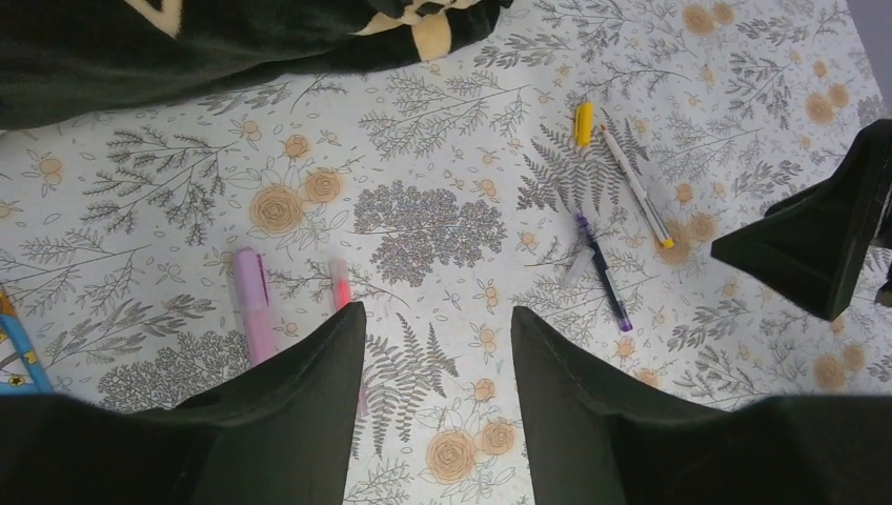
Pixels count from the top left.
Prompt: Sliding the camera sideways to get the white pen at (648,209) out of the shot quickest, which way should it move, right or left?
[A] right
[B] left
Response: [B] left

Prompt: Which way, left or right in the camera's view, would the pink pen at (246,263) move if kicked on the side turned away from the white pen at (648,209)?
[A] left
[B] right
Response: [B] right

